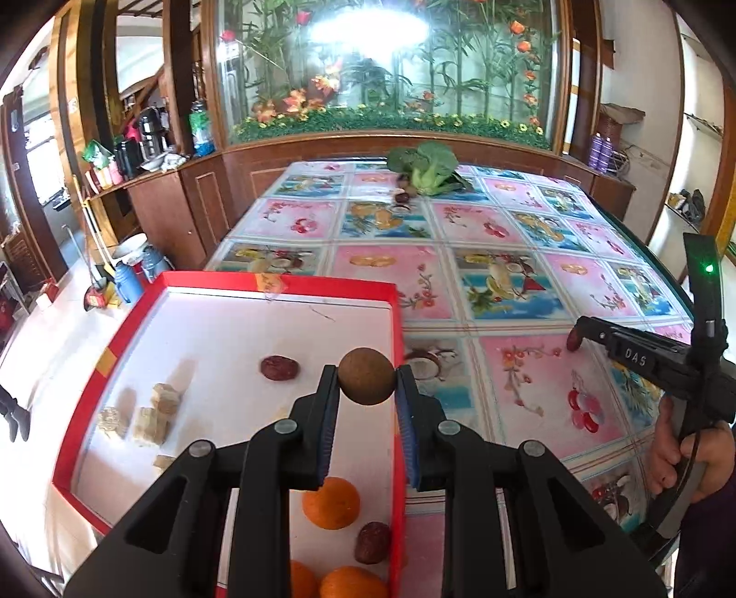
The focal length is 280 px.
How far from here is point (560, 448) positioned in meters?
0.15

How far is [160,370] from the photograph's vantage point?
0.19m

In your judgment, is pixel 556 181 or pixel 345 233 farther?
pixel 556 181

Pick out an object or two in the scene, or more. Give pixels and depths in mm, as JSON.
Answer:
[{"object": "round brown fruit", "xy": [367, 376], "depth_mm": 104}, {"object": "oranges", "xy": [331, 504], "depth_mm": 114}]

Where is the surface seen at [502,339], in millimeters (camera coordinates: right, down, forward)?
(122, 32, 230)

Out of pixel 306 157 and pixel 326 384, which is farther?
pixel 306 157

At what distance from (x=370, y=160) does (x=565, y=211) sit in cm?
45.9

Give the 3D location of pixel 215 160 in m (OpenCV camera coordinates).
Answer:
(-0.726, -0.690, 1.105)

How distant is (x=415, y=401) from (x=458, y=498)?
4.2 cm

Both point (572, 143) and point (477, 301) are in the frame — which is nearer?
point (477, 301)

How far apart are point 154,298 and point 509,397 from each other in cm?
34.3

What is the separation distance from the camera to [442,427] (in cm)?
7.6

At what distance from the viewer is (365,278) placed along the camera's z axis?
0.30 m

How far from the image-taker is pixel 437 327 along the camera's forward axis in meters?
0.24

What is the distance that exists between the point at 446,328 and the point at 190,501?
0.755 ft

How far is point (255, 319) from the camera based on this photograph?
240mm

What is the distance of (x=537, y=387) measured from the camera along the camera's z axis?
191 millimetres

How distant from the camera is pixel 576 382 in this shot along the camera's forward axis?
18.9 centimetres
